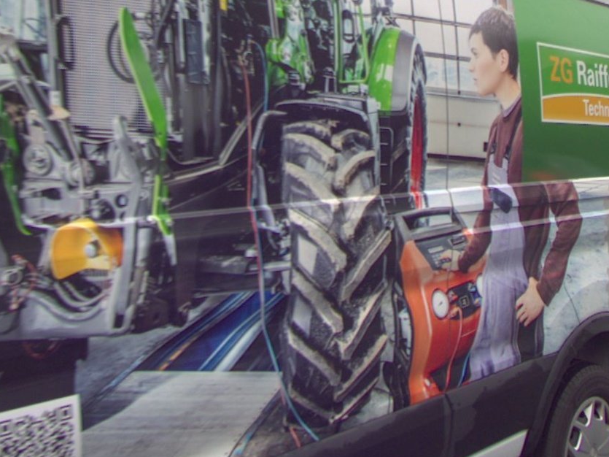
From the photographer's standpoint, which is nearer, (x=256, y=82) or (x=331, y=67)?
(x=256, y=82)

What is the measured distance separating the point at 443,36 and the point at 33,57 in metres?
1.28

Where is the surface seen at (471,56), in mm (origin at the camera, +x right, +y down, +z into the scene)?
(569, -566, 2439)

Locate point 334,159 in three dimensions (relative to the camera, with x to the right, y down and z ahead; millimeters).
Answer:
(76, -170, 1831)

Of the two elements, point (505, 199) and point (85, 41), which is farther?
point (505, 199)

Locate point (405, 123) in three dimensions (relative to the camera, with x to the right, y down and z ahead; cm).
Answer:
(29, -29, 208)

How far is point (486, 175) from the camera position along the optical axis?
8.27ft

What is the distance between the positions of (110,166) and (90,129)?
147 millimetres

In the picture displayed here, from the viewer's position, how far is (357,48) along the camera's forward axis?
1817 millimetres

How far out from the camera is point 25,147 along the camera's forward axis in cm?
142

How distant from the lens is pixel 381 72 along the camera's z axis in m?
1.98

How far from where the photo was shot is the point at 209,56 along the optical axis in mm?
1566

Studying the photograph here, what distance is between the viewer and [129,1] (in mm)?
1467

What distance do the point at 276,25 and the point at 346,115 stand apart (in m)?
0.28

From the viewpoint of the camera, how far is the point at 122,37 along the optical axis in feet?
5.34

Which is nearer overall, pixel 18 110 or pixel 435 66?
pixel 18 110

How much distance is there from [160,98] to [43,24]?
10.3 inches

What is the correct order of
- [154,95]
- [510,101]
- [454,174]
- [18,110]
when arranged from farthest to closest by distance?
1. [510,101]
2. [454,174]
3. [154,95]
4. [18,110]

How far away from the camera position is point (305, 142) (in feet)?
6.12

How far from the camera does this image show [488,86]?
252 cm

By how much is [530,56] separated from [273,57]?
4.21 feet

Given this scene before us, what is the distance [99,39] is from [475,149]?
1.41 m

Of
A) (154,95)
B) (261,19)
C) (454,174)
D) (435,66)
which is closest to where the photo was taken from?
(154,95)
